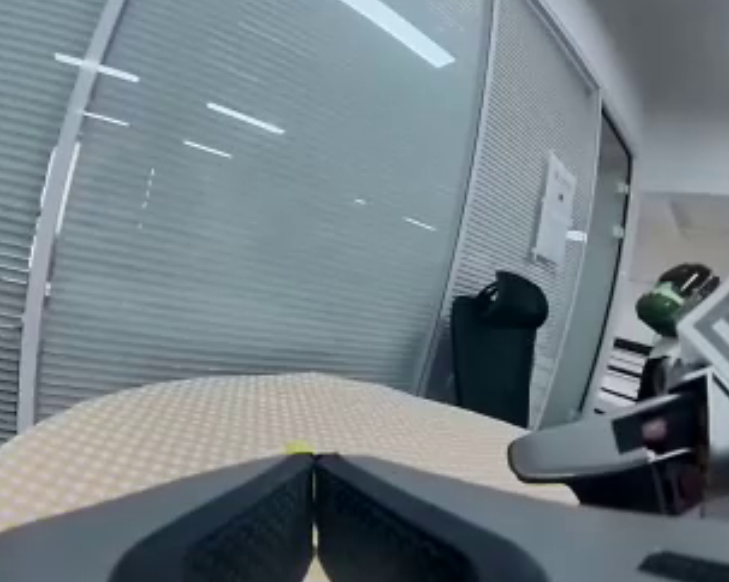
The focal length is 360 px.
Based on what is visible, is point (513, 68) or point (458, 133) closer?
point (458, 133)

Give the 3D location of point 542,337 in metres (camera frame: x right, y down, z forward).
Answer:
(0.856, 0.225, 1.702)

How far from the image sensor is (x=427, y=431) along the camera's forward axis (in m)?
0.66

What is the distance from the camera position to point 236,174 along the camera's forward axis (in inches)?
27.55

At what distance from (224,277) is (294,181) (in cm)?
26.7

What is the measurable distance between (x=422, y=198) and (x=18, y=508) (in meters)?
1.06

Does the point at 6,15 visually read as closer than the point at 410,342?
Yes

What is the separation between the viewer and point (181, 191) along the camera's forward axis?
63.6cm

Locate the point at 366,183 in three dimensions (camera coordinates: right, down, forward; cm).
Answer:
(1.0, -27.3, 90.9)

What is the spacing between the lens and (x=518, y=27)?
4.094 ft

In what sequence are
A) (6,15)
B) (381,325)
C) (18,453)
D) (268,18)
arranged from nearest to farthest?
1. (18,453)
2. (6,15)
3. (268,18)
4. (381,325)

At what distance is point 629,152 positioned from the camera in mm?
2350

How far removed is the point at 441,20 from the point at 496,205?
64.5 centimetres

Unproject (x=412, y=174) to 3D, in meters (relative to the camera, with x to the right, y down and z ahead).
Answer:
(0.140, -0.326, 1.001)

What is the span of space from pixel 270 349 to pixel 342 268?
0.890ft

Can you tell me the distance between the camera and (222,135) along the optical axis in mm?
664

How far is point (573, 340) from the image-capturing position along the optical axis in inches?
83.15

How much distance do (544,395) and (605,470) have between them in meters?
1.94

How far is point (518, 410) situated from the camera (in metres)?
1.27

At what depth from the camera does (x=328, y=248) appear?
87.3cm

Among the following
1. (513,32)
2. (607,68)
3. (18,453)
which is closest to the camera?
(18,453)

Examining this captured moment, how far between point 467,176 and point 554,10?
3.826 feet

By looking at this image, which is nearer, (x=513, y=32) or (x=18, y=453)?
(x=18, y=453)
